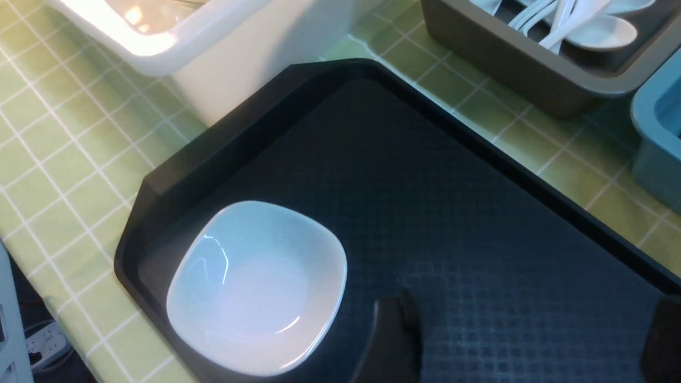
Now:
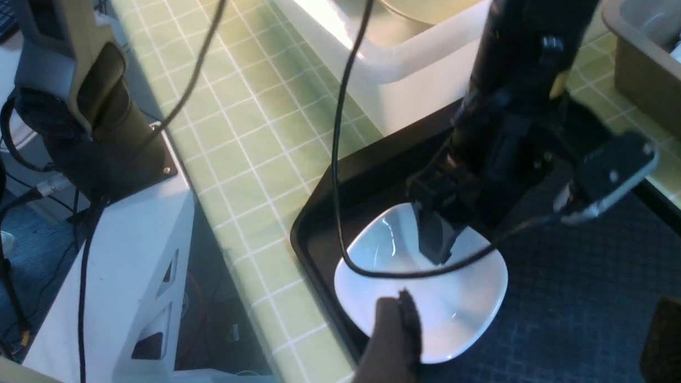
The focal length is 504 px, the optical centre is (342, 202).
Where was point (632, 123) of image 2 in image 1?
[449, 70]
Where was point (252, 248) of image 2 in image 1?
[75, 289]
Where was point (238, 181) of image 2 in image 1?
[48, 214]
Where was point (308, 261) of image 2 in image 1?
[140, 291]
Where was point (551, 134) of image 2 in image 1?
moved
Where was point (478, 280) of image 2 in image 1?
[318, 269]
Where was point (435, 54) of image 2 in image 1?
[220, 36]
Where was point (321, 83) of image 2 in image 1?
[128, 82]
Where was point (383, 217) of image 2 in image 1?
[211, 223]
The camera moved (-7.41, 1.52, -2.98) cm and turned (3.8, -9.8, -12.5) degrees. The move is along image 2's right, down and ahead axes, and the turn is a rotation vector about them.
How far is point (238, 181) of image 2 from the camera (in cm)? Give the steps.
In image 1: (48, 214)
Lens distortion: small
Without the rotation = (48, 214) rotated by (-3.8, 9.8, 12.5) degrees = (154, 195)
Shift in x = 154 - 238 = -84 px
Pixels from centre = 154 - 342 = -188 px
Depth = (focal length * move right - pixels from centre * move ahead) / shift = (504 * (-7.41) - (-188) * (-2.98)) / (-84) = (-3734.64 - 560.24) / (-84) = -4294.88 / (-84) = 51.1 cm
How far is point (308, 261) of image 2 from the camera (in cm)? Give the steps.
In image 1: (140, 291)
Lens distortion: small
Without the rotation = (140, 291) rotated by (-3.8, 9.8, 12.5) degrees = (215, 285)
Shift in x = 215 - 308 = -93 px
Pixels from centre = 215 - 342 = -127 px
Depth = (focal length * move right - pixels from centre * move ahead) / shift = (504 * (-7.41) - (-127) * (-2.98)) / (-93) = (-3734.64 - 378.46) / (-93) = -4113.1 / (-93) = 44.2 cm
